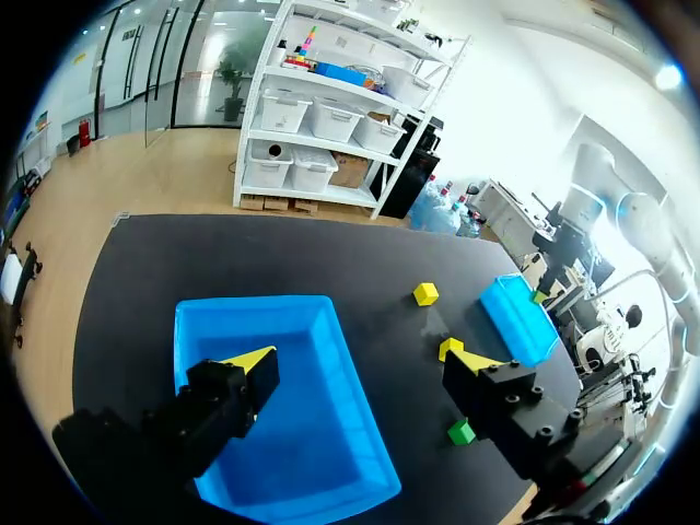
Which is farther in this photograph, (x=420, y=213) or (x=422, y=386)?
(x=420, y=213)

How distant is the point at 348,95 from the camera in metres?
1.405

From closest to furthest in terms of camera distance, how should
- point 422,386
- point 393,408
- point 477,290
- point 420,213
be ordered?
point 393,408 → point 422,386 → point 477,290 → point 420,213

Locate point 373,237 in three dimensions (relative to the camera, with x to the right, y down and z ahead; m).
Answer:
(0.027, -0.062, 0.487)

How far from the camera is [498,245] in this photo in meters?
0.827

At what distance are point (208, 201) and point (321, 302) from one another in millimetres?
1587

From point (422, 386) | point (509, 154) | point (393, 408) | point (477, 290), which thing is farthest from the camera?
point (509, 154)

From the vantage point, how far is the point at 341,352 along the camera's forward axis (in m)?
0.224

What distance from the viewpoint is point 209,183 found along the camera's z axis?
1.457 metres

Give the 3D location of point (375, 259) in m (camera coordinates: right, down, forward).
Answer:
(0.029, -0.014, 0.442)

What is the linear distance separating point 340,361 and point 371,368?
8.7cm

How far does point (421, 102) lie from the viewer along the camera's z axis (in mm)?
1217

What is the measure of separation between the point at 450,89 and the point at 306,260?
2.545 metres

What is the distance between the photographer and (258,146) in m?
1.197

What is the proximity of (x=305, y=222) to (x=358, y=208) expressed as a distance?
5.132ft

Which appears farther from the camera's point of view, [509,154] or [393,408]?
[509,154]

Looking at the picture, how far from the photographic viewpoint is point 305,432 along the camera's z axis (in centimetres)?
20.3

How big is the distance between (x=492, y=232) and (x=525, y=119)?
182.8 cm

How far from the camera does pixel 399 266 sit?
1.500 ft

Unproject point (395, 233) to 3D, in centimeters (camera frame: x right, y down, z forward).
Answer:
(8.1, -7.9, 53.1)

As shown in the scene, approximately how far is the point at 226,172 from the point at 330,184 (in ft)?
3.087

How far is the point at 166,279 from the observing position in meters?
0.240

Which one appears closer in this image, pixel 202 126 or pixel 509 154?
pixel 202 126
